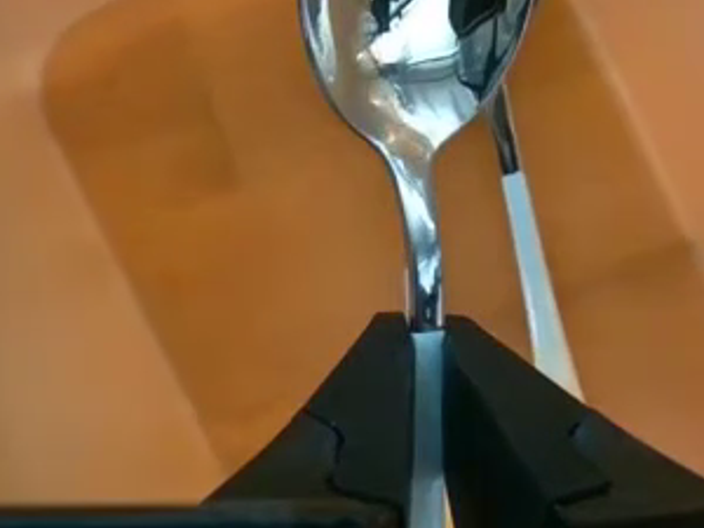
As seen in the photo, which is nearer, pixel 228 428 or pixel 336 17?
pixel 336 17

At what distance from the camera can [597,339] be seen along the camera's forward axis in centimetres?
15.5

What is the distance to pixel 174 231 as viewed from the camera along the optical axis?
16.4 cm

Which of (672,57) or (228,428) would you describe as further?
(228,428)

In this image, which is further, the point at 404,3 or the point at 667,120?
the point at 667,120

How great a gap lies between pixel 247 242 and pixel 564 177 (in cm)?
6.7

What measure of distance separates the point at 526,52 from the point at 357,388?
0.09m

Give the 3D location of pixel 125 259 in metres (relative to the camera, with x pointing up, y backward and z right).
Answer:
(0.001, -0.166, -0.049)

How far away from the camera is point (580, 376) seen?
0.515 ft

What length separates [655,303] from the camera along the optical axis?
153 mm

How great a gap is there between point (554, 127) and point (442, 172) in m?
0.02

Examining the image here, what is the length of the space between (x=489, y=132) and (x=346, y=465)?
101 millimetres

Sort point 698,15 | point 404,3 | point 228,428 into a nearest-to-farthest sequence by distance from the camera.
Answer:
1. point 404,3
2. point 698,15
3. point 228,428

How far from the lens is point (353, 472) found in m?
0.06

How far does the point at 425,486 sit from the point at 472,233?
71 mm

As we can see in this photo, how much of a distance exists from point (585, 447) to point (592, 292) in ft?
0.30

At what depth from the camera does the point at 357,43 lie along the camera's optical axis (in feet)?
0.30

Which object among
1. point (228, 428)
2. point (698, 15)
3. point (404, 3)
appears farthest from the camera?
point (228, 428)

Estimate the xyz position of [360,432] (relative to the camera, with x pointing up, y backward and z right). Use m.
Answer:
(-0.015, -0.071, 0.001)

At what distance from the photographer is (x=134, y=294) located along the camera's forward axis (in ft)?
0.55

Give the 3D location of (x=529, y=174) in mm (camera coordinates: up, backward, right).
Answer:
(18, -152, 36)

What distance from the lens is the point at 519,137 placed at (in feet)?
0.50

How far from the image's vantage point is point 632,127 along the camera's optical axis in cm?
14.8
